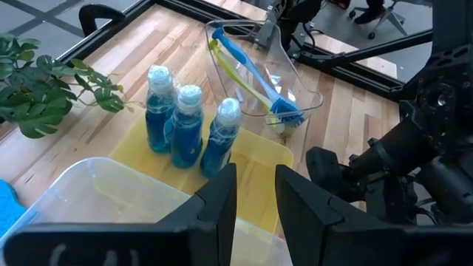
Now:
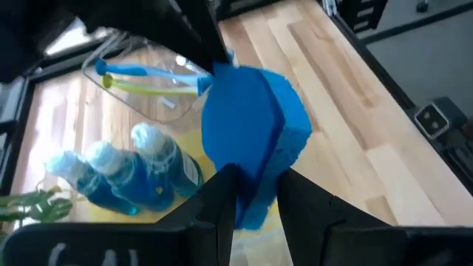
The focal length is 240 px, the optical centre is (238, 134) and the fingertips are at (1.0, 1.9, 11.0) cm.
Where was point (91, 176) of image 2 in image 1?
[165, 103]
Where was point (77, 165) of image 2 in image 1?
[166, 89]
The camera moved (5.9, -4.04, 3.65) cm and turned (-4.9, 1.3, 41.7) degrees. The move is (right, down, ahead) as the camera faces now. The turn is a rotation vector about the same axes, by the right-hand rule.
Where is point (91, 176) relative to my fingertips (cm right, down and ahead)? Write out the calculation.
Same point in image 1: (165, 103)
Lens distortion: small
Without the rotation = (165, 103) rotated by (4.9, -1.3, -41.7) degrees = (150, 143)
Parallax in x = 150 − 91 = 59 px
Pixels from centre = 150 − 238 = -88 px
Depth = (focal length × move right − pixels from centre × move ahead) ÷ parallax = (240 × 5.9 − (-88) × 3.65) ÷ 59 = (1416 − (-321.2)) ÷ 59 = 1737.2 ÷ 59 = 29.4 cm
Right of the camera ≈ -18.2 cm
Down from the camera ≈ 5.2 cm
Offset = (right, down, depth) − fingertips = (-18.2, 5.2, 29.4) − (1.0, 1.9, 11.0) = (-19.2, 3.3, 18.4) cm
Between the fingers? no
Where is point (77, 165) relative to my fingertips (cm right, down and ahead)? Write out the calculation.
Same point in image 1: (166, 89)
Lens distortion: small
Without the rotation = (166, 89) rotated by (4.9, -1.3, -41.7) degrees = (141, 132)
Parallax in x = 141 − 77 = 64 px
Pixels from centre = 141 − 238 = -97 px
Depth = (focal length × move right − pixels from centre × move ahead) ÷ parallax = (240 × 5.9 − (-97) × 3.65) ÷ 64 = (1416 − (-354.05)) ÷ 64 = 1770.05 ÷ 64 = 27.7 cm
Right of the camera = (x − centre x) × depth ÷ focal length = (77 − 238) × 27.7 ÷ 240 = -18.6 cm
Down from the camera = (y − centre y) × depth ÷ focal length = (165 − 134) × 27.7 ÷ 240 = 3.6 cm
Offset = (right, down, depth) − fingertips = (-18.6, 3.6, 27.7) − (1.0, 1.9, 11.0) = (-19.6, 1.7, 16.7) cm
Between the fingers? no
